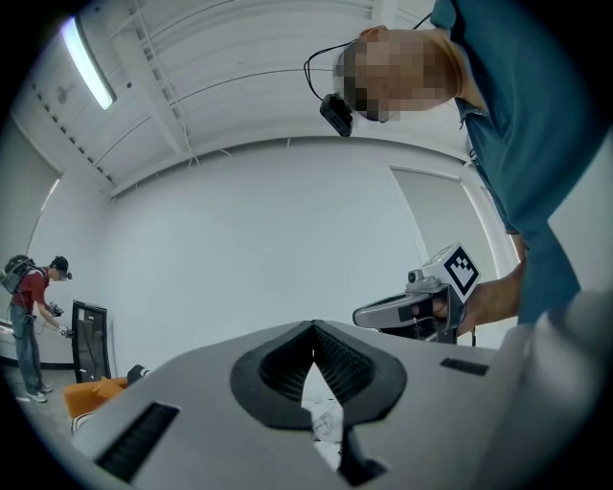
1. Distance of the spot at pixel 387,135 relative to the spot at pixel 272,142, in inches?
That's roughly 45.4 in.
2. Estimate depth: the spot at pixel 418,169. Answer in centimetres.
125.3 cm from the camera.
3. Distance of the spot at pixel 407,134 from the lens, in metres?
The spot at pixel 407,134 sits about 1.103 m away.
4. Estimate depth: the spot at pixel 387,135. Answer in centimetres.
Roughly 111.3 cm.
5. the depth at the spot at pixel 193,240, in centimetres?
That's 89.4 cm.
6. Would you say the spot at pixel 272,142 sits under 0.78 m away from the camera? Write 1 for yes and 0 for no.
0
